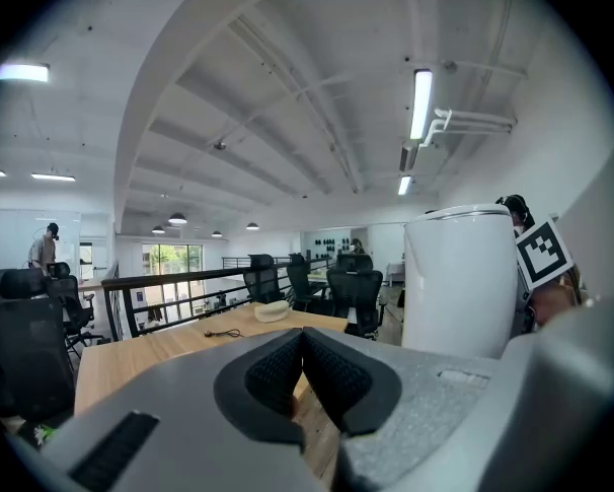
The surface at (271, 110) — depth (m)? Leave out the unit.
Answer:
2.16
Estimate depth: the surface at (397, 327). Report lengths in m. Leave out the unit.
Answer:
2.12
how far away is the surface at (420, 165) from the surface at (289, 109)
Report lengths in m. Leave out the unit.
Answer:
3.49
